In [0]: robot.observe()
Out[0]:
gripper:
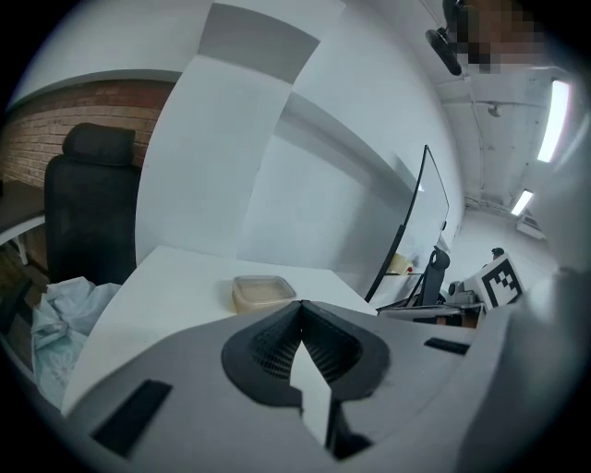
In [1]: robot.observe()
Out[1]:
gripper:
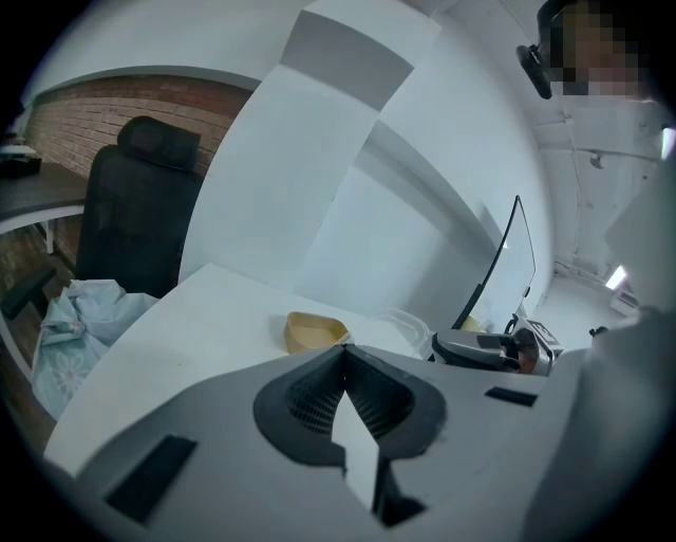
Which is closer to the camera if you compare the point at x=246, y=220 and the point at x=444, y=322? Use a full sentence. Between the point at x=246, y=220 and the point at x=444, y=322, the lens is nearest to the point at x=246, y=220.
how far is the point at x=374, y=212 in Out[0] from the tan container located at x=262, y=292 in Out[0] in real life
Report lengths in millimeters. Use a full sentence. The Euclidean distance from the tan container located at x=262, y=292 in Out[0] to the point at x=374, y=212 in Out[0] measures 993 millimetres.
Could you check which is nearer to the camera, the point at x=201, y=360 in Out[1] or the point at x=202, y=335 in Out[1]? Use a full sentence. Looking at the point at x=201, y=360 in Out[1] and the point at x=202, y=335 in Out[1], the camera sits closer to the point at x=201, y=360 in Out[1].
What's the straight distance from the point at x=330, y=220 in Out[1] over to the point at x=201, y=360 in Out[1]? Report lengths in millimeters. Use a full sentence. The segment joining the point at x=330, y=220 in Out[1] and the point at x=201, y=360 in Out[1] has a length of 616 millimetres.
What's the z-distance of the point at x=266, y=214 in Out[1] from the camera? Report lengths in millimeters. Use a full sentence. From where the picture was taken, the point at x=266, y=214 in Out[1] is about 435 millimetres away.
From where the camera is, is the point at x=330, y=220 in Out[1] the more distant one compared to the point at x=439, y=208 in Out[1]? No
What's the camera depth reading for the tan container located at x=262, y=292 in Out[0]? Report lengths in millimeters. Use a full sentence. The image puts the tan container located at x=262, y=292 in Out[0] at a depth of 314 millimetres.
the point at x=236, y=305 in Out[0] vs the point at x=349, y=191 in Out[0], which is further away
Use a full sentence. Comparing the point at x=236, y=305 in Out[0] with the point at x=349, y=191 in Out[0], the object at greater depth is the point at x=349, y=191 in Out[0].
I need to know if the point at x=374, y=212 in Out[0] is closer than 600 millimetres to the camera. No
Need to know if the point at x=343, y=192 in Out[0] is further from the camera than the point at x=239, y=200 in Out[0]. Yes
